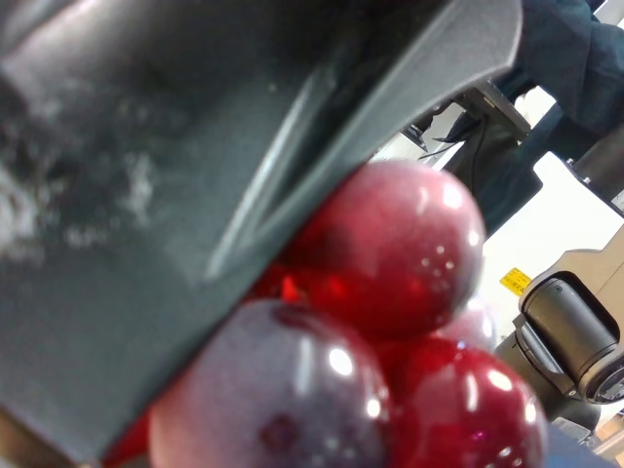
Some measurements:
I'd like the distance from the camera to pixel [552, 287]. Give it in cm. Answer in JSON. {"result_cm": 46.1}
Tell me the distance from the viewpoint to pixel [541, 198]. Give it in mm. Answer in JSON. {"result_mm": 769}
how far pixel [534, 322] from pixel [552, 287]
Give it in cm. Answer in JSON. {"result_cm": 3.0}
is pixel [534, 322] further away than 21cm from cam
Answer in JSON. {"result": true}
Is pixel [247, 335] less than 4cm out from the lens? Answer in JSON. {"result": false}
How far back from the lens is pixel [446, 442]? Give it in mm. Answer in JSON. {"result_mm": 76}
